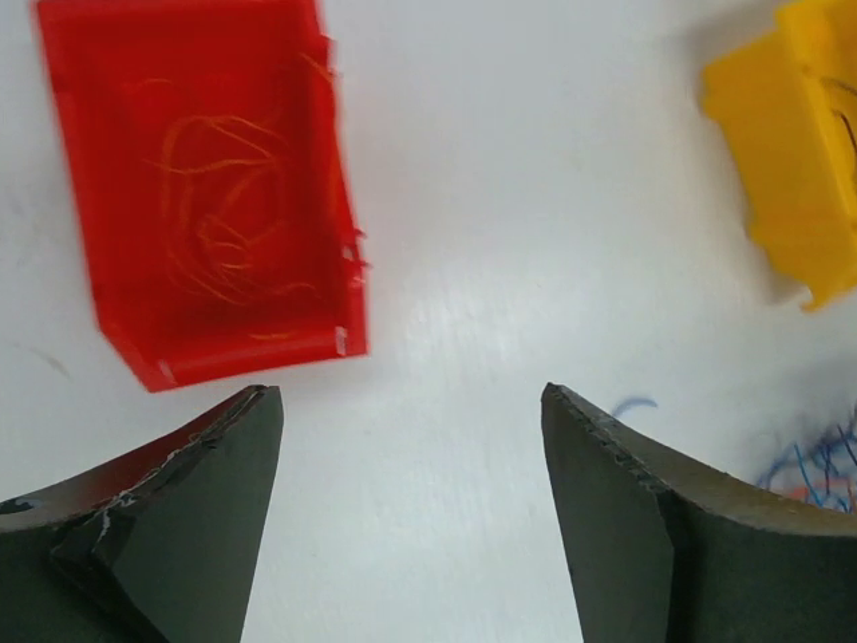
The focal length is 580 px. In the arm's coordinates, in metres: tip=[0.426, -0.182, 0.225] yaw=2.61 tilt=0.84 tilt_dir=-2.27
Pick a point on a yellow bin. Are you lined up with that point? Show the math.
Yellow bin: pixel (844, 67)
Spot straight below the gripper: (360, 346)
Offset right in the image ≈ 0.319 m
Offset up in the image ≈ 0.177 m
Image right, in the arm's axes = (cos(yaw), sin(yaw)) = (cos(2.61), sin(2.61)) = (-0.862, 0.507)
Image up, in the arm's axes = (-sin(yaw), cos(yaw)) = (-0.507, -0.862)
Move = offset right · image right + offset up · image up = 0.319 · (-0.862, 0.507) + 0.177 · (-0.507, -0.862) = (-0.365, 0.009) m
Goal = tip + move = (0.426, -0.182) + (-0.365, 0.009) = (0.061, -0.173) m
Distance to move = √((-0.365)² + 0.009²) = 0.365 m
Lined up (within 0.02 m)? 0.365 ≥ 0.02, so no
